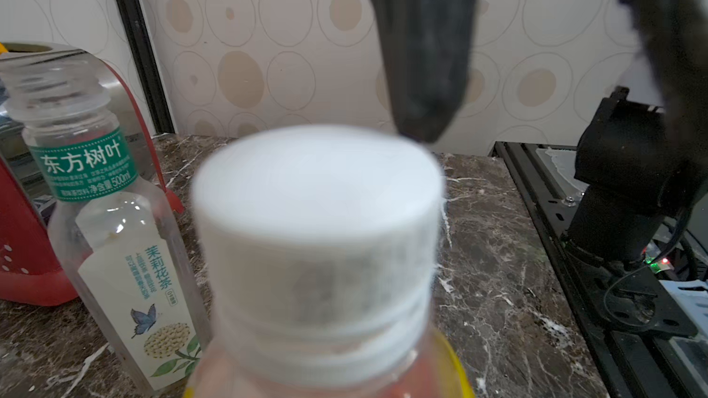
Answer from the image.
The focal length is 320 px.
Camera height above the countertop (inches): 9
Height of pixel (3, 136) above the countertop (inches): 6
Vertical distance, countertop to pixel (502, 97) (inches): 3
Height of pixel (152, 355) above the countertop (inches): 2
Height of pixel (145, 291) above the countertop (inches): 4
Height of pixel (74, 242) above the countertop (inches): 5
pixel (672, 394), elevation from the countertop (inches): 0
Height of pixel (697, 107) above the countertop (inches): 8
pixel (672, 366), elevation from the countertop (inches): 0
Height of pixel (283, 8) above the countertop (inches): 8
